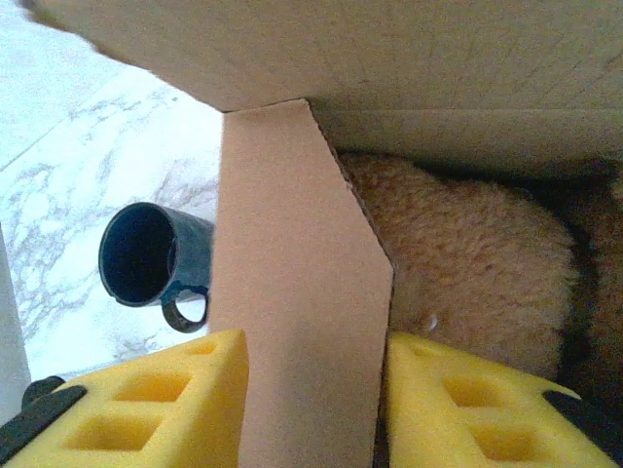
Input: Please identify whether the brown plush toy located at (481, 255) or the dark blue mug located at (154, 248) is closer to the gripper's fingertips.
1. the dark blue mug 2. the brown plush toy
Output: 2
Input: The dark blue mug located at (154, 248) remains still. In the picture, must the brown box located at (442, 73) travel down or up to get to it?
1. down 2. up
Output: 1
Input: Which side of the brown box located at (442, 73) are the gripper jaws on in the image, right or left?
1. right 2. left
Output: 2
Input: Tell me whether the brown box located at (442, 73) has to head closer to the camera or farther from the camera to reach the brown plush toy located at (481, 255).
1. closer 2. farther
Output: 2
